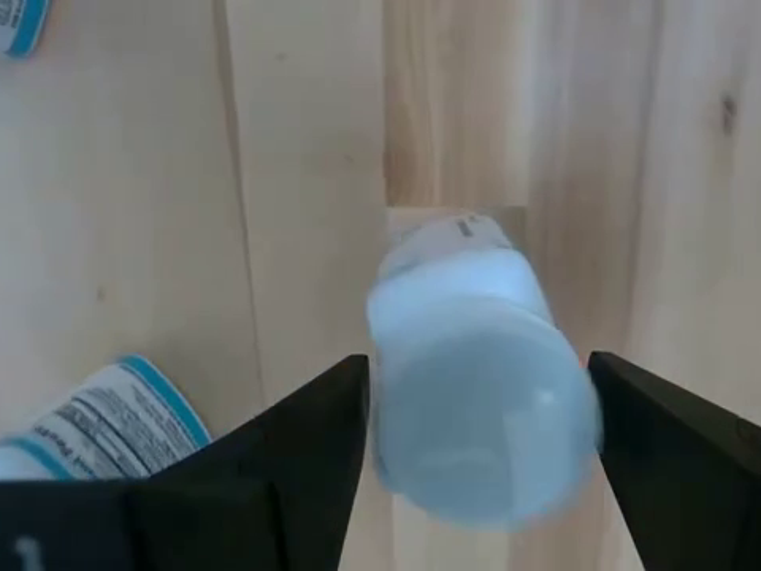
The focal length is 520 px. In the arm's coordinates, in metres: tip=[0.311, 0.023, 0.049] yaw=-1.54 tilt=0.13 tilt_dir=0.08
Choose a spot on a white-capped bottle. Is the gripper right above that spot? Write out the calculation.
White-capped bottle: at (473, 381)
Going straight down, the gripper lands at: (480, 376)
Error right in the picture ≈ -0.004 m
Error up in the picture ≈ 0.008 m
Picture right, in the arm's axes = (cos(yaw), sin(yaw)) = (cos(-1.54), sin(-1.54)) = (0.031, -1.000)
Picture up, in the arm's axes = (-sin(yaw), cos(yaw)) = (1.000, 0.031)
Move = error right × picture right + error up × picture up = -0.004 × (0.031, -1.000) + 0.008 × (1.000, 0.031) = (0.008, 0.004) m
New position = tip + move = (0.311, 0.023) + (0.008, 0.004) = (0.319, 0.027) m
Length of the move = √(0.008² + 0.004²) = 0.009 m
Lined up (within 0.02 m)? 0.009 < 0.02, so yes
